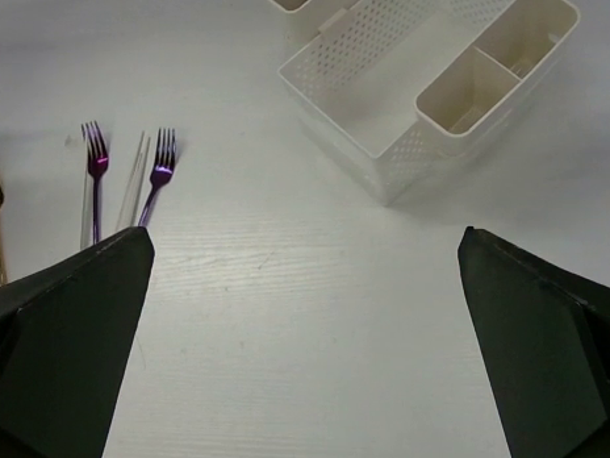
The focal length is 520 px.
To grasp the organizer near (409, 79), the jaws have to slide right.
The gripper's remaining advance to be level with the organizer near (409, 79) is 32.0 cm.
